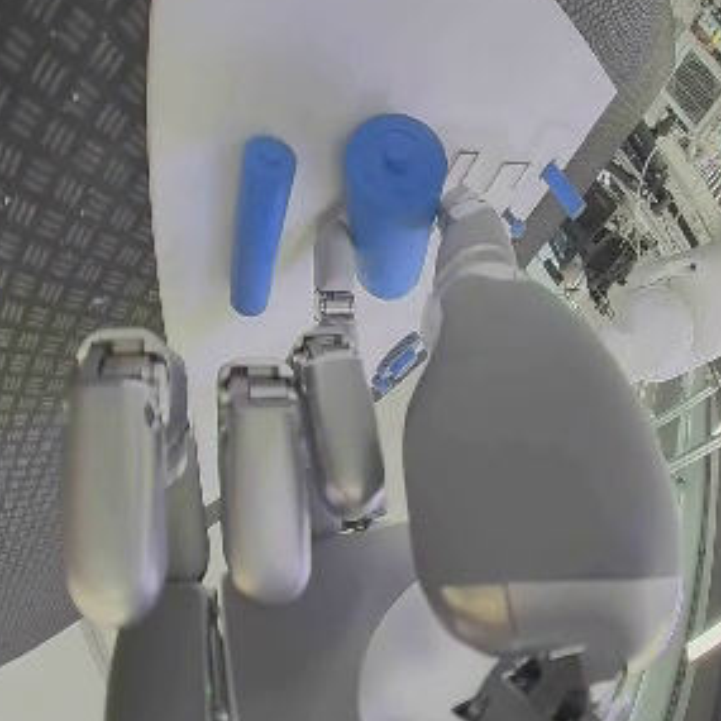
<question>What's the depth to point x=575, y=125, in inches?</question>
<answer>8.6 inches</answer>
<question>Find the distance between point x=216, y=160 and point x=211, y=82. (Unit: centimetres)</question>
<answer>1.9 centimetres</answer>
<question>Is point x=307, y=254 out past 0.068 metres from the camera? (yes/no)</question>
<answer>yes</answer>
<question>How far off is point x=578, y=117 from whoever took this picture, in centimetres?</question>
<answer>21.1 centimetres</answer>
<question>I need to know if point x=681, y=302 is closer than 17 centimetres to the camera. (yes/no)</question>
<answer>no</answer>
